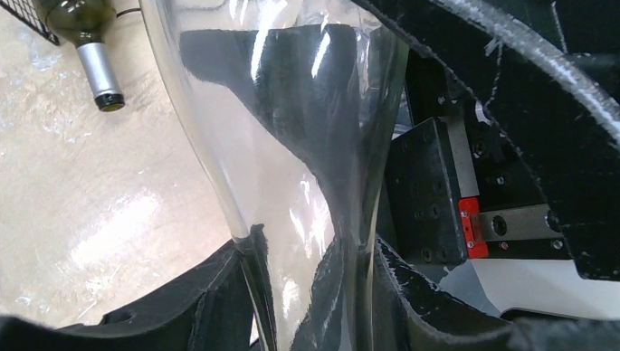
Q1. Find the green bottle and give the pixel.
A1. (x=81, y=13)

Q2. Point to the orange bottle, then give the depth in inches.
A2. I can't find the orange bottle in this picture.

